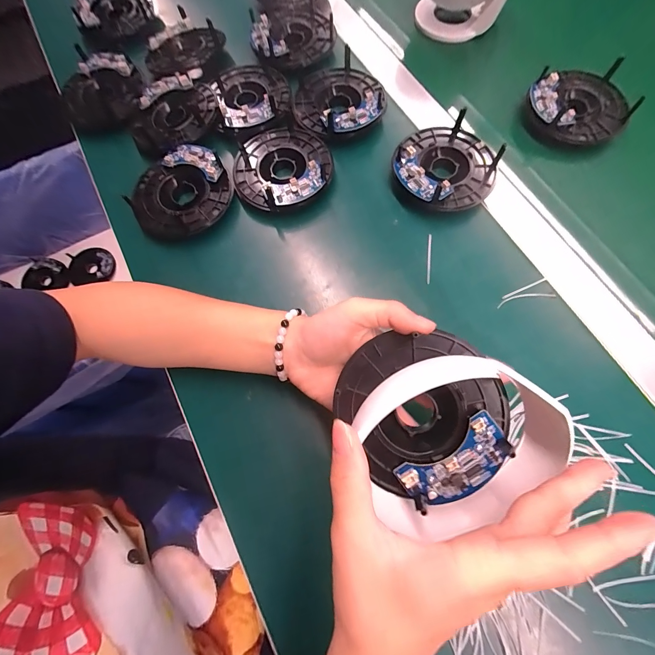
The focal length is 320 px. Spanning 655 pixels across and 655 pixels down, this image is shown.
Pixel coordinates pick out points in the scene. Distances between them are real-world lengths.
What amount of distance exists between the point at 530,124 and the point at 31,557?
0.544 m

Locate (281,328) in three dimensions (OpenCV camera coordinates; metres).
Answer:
(-0.032, 0.000, 0.225)

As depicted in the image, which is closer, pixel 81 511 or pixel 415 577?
pixel 415 577

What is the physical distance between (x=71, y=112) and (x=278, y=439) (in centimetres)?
43.4

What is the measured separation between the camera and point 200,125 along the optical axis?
1.139ft

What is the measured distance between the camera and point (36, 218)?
2.188 feet

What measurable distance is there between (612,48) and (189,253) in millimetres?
1116

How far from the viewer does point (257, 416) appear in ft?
0.938

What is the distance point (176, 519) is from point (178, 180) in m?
0.336

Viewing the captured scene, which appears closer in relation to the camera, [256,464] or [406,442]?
[406,442]

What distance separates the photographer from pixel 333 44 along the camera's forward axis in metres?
0.391

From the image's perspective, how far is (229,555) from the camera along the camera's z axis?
313 mm

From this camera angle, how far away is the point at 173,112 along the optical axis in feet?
1.198

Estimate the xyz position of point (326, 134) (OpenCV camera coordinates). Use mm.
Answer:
(-2, -203, 338)

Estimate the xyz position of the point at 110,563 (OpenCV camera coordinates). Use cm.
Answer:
(-14.6, 15.9, 21.7)

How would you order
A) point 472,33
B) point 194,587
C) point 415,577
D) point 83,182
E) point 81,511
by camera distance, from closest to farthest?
point 415,577
point 81,511
point 194,587
point 472,33
point 83,182

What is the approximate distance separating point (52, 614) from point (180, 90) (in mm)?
462

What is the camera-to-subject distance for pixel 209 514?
12.73 inches

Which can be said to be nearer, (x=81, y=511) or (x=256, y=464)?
(x=81, y=511)

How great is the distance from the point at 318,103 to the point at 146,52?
230 millimetres

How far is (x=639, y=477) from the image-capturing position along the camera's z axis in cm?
24.7

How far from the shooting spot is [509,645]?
0.727 feet

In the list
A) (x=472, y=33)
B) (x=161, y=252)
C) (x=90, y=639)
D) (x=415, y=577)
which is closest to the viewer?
(x=415, y=577)
